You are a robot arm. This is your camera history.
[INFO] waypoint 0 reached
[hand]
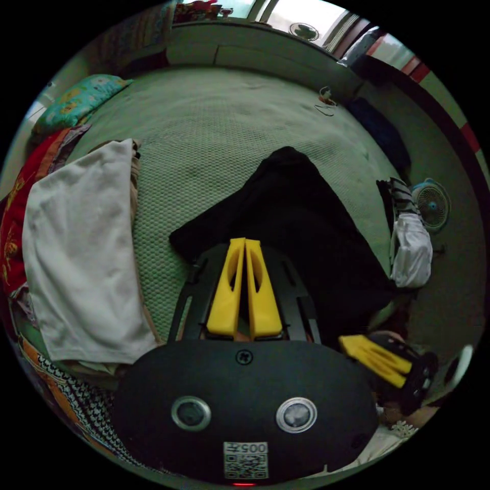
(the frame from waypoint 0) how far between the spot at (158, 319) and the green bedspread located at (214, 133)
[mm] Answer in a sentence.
From the spot at (158, 319) to the green bedspread located at (214, 133) it is 471 mm.
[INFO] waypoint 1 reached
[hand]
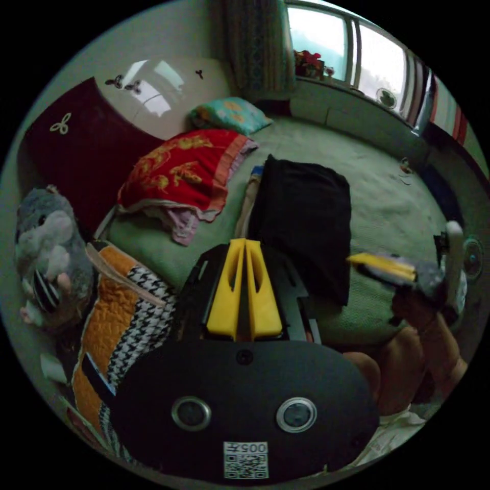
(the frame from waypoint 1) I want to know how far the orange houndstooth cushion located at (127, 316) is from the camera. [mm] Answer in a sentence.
From where the picture was taken, the orange houndstooth cushion located at (127, 316) is about 337 mm away.
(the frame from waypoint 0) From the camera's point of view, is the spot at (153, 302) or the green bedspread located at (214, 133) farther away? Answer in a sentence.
For the green bedspread located at (214, 133) versus the spot at (153, 302), the deeper object is the green bedspread located at (214, 133).
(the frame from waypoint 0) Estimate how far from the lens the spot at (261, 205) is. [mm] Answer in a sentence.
The photo places the spot at (261, 205) at a depth of 287 mm.
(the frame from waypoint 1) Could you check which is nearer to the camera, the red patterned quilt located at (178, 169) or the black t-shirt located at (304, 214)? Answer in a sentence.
Checking the red patterned quilt located at (178, 169) against the black t-shirt located at (304, 214), the one with less depth is the black t-shirt.
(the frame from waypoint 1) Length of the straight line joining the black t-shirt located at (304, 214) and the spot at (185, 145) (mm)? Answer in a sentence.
The distance of the black t-shirt located at (304, 214) from the spot at (185, 145) is about 604 mm.
